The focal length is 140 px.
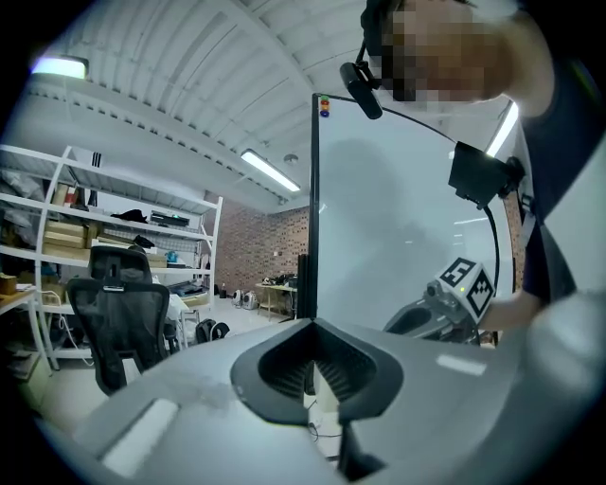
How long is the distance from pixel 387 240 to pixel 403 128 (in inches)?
17.37

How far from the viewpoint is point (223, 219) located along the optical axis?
4.450 m

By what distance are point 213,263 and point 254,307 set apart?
2.310 metres

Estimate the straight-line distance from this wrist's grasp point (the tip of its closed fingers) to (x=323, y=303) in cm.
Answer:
18.2

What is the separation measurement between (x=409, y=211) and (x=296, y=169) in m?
2.463

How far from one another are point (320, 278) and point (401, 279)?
0.197 metres

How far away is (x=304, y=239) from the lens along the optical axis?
10.324 ft

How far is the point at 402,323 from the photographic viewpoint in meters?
0.203

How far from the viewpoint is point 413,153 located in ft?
1.151

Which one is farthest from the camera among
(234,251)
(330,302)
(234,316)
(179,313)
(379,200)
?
(234,251)

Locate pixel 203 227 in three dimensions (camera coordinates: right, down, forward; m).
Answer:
(-1.565, -0.275, 1.904)

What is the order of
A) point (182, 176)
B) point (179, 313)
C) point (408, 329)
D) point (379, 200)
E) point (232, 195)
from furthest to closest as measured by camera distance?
point (232, 195) → point (182, 176) → point (179, 313) → point (379, 200) → point (408, 329)

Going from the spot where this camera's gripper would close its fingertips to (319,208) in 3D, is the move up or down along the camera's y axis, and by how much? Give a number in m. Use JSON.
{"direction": "up", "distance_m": 0.133}

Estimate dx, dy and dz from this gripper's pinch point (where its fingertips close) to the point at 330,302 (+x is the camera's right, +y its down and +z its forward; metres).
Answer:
(0.044, 0.064, 0.170)

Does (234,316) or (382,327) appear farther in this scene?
(234,316)

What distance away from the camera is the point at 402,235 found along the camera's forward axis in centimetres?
31.3

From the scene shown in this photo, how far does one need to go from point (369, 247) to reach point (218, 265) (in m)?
5.221

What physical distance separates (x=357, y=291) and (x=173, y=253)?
180.3 cm

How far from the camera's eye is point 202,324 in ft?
3.983

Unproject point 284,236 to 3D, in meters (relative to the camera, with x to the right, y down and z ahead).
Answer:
(-0.505, -0.224, 3.376)

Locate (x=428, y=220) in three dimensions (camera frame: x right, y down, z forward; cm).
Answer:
(34.2, -7.1, 32.4)

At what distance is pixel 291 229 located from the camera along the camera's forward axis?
130.34 inches

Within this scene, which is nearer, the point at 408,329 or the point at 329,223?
the point at 408,329

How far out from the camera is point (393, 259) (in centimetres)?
30.3

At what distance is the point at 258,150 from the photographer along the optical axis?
192.2cm

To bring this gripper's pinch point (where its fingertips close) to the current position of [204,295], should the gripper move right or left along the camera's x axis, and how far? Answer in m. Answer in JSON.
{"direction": "left", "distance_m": 1.210}

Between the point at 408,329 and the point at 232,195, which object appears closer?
the point at 408,329
